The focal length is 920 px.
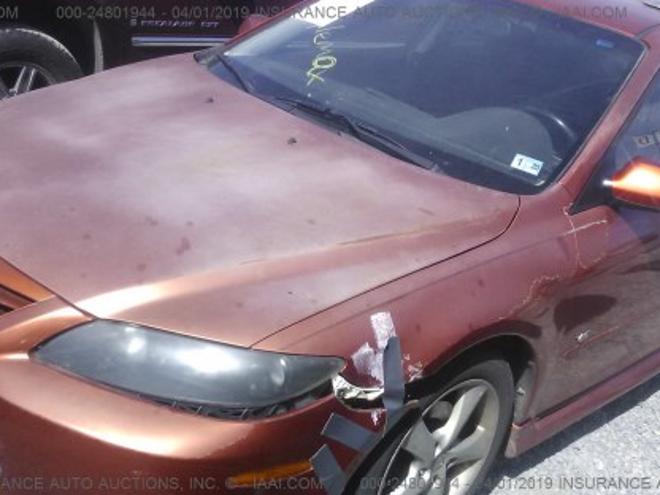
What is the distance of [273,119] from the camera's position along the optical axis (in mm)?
3177

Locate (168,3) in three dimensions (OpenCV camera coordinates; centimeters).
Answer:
(-90, -136, 527)

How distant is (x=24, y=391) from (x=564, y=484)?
2.09 metres

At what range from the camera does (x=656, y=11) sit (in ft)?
12.3

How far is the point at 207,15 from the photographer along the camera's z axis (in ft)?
17.9

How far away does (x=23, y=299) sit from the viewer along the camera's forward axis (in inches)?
88.8

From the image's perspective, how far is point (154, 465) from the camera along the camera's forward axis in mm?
2074

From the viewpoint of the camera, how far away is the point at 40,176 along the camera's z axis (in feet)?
8.72

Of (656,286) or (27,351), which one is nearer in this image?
(27,351)

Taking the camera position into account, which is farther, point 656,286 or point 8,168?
point 656,286

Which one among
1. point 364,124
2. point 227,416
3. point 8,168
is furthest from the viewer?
point 364,124

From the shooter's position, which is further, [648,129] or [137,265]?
[648,129]

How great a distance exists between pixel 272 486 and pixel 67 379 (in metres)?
0.54

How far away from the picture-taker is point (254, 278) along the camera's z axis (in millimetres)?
2316

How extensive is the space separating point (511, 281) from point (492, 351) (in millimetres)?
217

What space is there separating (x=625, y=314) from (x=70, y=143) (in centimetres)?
198

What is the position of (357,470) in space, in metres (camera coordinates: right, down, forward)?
(0.07, 0.59, 2.41)

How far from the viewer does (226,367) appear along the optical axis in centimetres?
215

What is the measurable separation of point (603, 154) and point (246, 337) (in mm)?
1521

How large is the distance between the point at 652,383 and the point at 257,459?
2.75 m

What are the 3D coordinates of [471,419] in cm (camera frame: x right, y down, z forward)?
(45, 55, 290)

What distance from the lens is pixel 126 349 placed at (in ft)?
7.10

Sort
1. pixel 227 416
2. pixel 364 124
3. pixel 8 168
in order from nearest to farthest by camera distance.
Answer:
1. pixel 227 416
2. pixel 8 168
3. pixel 364 124
